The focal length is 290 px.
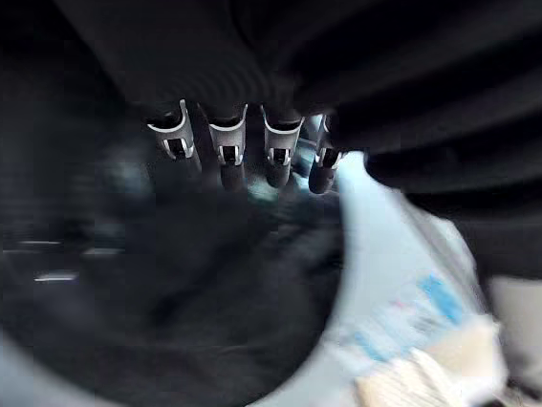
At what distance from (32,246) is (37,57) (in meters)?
0.107

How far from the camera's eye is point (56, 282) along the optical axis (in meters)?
0.188

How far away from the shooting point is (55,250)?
0.611ft

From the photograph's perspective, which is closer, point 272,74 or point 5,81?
point 272,74

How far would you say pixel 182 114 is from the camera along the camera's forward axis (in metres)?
0.126

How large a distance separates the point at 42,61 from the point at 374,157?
0.556 ft

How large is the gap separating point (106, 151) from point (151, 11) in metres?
0.142

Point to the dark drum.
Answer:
(155, 295)

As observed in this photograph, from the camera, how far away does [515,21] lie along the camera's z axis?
42mm

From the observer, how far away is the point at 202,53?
2.67 inches

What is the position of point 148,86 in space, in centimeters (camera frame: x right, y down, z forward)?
(-3.2, -3.1, 8.0)

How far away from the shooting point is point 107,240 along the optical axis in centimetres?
19.5

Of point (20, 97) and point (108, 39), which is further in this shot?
point (20, 97)

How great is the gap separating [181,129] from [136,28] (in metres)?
0.067

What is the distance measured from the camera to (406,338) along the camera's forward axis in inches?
9.56

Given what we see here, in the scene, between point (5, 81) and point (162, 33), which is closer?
point (162, 33)

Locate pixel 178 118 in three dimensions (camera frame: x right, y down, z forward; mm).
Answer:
(-39, -35, 126)

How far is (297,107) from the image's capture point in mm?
71
